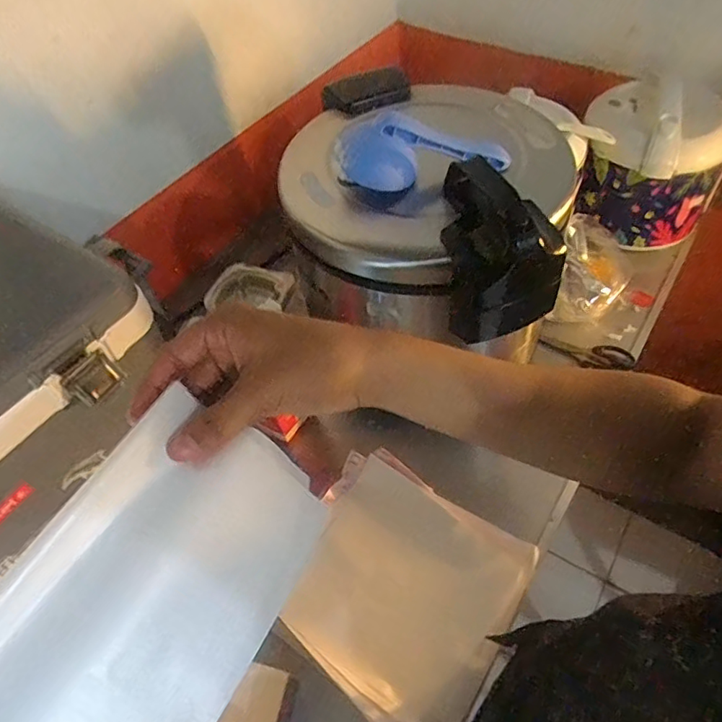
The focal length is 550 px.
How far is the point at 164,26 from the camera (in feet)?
2.789

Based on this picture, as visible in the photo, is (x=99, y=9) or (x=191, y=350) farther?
(x=99, y=9)

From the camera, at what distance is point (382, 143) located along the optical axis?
0.622 metres

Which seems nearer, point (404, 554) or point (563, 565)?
point (404, 554)

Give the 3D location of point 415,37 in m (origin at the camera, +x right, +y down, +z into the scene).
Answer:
(0.121, -0.705, 1.216)

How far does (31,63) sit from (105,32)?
0.111m

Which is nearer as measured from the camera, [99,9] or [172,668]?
[172,668]

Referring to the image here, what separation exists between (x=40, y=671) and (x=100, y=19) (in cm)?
81.6

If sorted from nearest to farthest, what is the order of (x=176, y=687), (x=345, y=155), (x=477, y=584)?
(x=176, y=687) → (x=345, y=155) → (x=477, y=584)

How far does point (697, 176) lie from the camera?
0.864 metres

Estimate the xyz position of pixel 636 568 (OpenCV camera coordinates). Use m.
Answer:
(0.711, 0.536, 1.356)

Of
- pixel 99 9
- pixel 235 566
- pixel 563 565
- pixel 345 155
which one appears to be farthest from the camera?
pixel 563 565

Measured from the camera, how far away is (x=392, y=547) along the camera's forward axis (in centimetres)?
73.5

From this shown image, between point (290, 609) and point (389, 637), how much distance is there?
12.9 centimetres

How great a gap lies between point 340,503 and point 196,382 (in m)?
0.455

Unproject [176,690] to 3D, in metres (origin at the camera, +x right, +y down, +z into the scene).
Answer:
(-0.095, 0.170, 0.286)

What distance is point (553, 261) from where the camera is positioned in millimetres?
570

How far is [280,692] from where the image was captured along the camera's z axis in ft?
2.037

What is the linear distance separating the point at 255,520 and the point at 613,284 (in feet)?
2.385

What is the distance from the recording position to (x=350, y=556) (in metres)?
0.732

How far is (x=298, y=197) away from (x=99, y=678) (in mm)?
529

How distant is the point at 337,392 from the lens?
0.335m

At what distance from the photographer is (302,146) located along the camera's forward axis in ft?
2.321
